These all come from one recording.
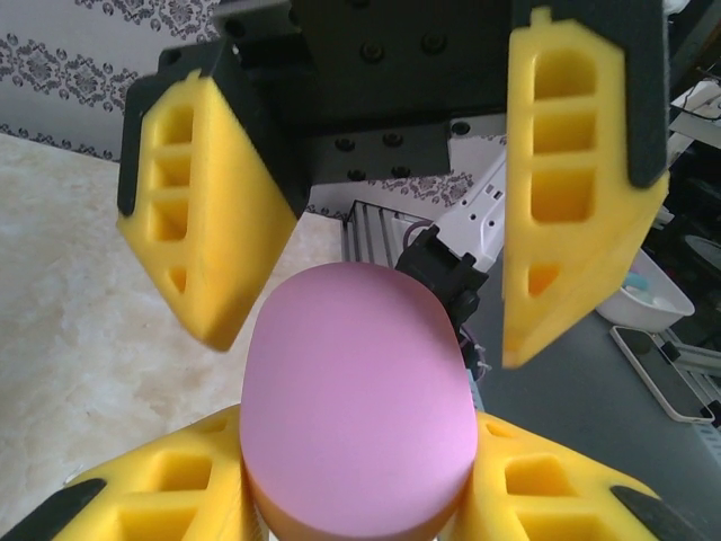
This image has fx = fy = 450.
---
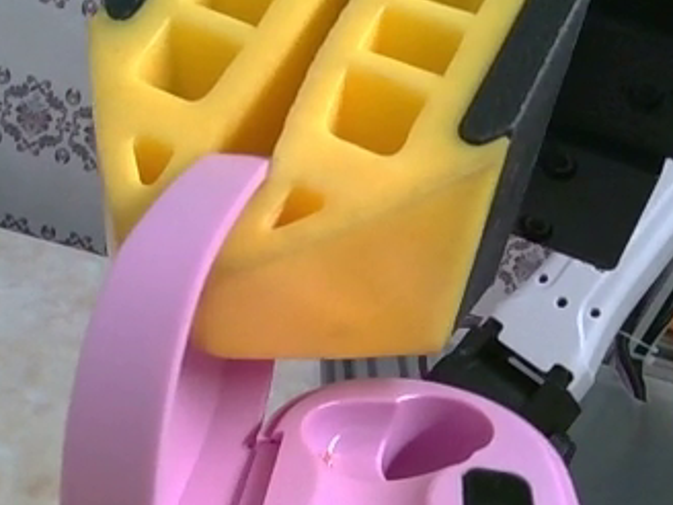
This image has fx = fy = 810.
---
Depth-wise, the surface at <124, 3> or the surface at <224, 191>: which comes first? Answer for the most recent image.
The surface at <224, 191> sits closer.
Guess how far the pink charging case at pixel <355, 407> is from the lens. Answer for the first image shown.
6.9 centimeters, roughly.
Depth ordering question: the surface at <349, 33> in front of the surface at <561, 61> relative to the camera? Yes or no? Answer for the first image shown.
No
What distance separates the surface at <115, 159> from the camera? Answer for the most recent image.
9.4 centimeters from the camera.
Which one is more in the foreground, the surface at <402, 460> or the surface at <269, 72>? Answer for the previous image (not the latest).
It looks like the surface at <402, 460> is nearer.
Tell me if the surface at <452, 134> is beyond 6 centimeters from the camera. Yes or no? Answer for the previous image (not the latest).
Yes
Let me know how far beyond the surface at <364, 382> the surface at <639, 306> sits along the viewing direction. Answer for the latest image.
The surface at <639, 306> is 68.7 centimeters farther back.
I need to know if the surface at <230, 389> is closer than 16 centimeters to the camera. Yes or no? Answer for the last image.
Yes
